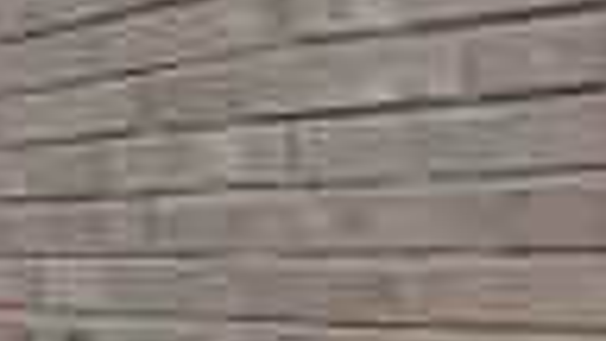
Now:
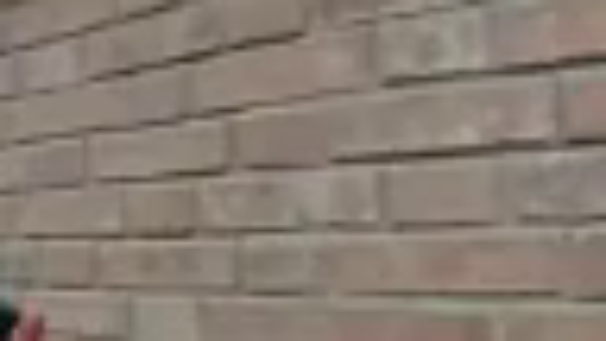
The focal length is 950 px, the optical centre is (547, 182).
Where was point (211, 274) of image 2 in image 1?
[120, 237]
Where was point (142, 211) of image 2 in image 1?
[49, 175]
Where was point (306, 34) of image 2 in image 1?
out of view
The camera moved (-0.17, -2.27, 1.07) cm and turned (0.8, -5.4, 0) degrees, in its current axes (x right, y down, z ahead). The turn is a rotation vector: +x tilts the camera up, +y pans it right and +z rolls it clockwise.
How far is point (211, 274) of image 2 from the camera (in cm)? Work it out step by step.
Match in image 1: (120, 237)
Lens distortion: too large to triangulate
Depth by eye: about 90.1 cm
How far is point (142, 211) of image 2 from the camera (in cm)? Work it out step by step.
Match in image 1: (49, 175)
Lens distortion: too large to triangulate
Depth by eye: about 95.4 cm
